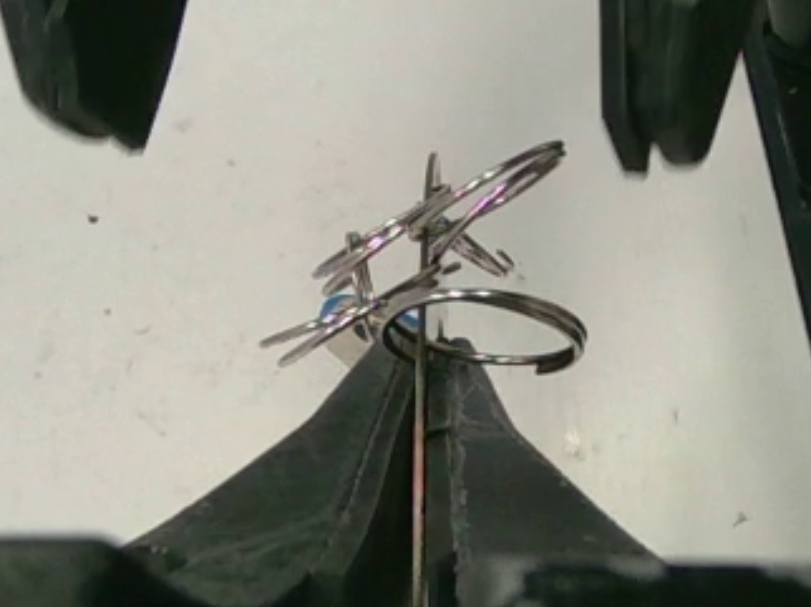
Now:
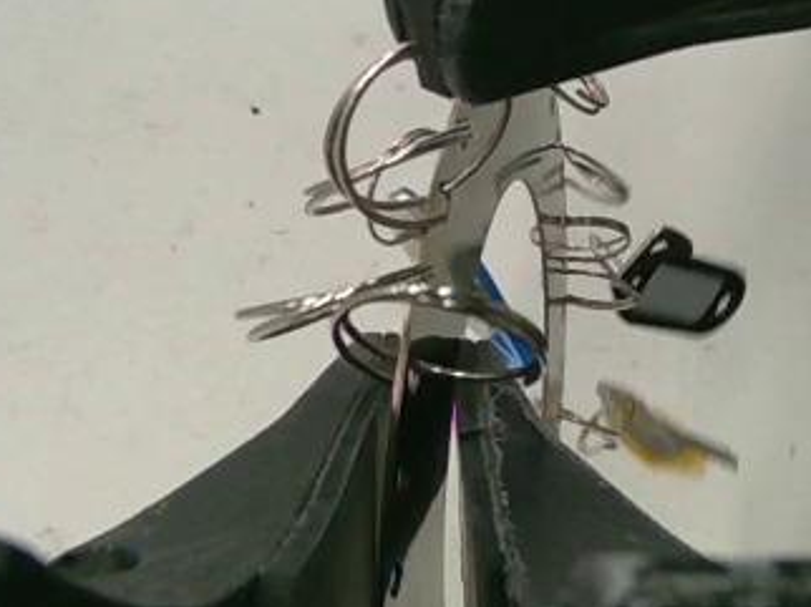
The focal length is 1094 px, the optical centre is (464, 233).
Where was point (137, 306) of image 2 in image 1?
[13, 440]
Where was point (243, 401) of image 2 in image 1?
[138, 507]
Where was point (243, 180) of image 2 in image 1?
[95, 289]
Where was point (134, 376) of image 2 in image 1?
[24, 511]
